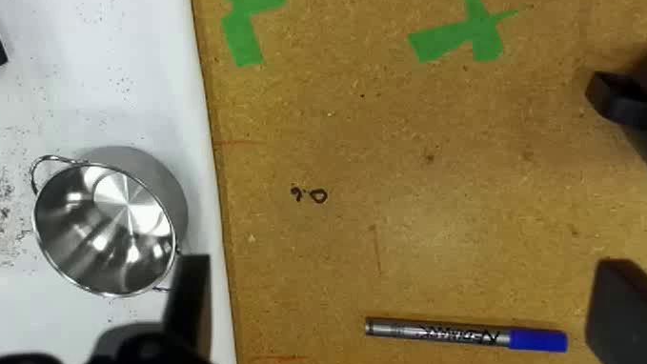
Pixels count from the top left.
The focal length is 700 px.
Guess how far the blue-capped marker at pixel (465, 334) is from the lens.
About 58.6 cm
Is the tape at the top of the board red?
No, it's green.
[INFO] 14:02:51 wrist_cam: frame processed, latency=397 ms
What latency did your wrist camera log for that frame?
The logged latency was 397 ms.
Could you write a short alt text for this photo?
A metal pot on a white surface beside a brown board with a marker and green tape on it.
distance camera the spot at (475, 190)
About 55.1 cm
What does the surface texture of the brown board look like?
Speckled, like pressed fibreboard
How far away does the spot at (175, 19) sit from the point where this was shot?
About 52.1 cm
